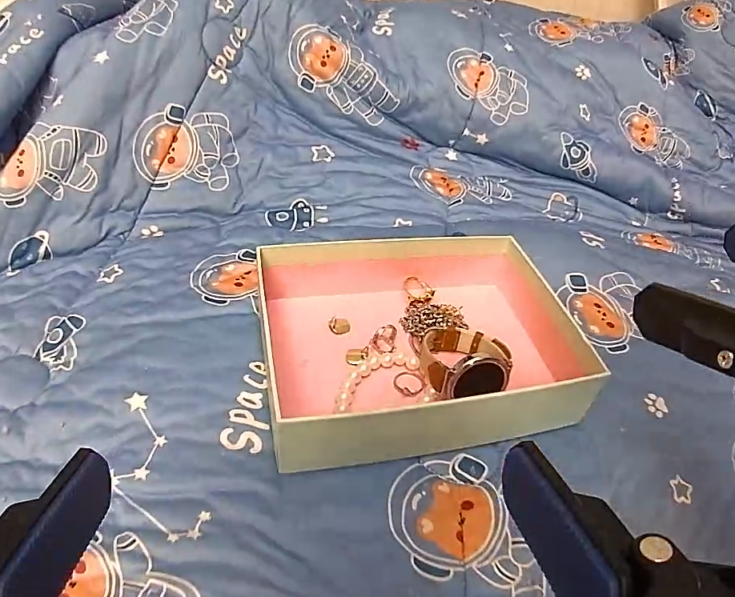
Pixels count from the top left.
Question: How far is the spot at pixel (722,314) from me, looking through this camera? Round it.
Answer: About 11 centimeters from the camera.

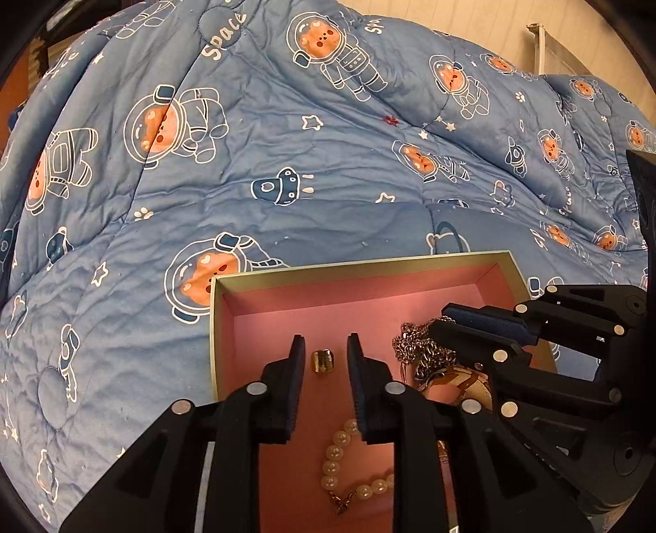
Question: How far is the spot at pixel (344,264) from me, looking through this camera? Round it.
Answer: About 12 centimeters from the camera.

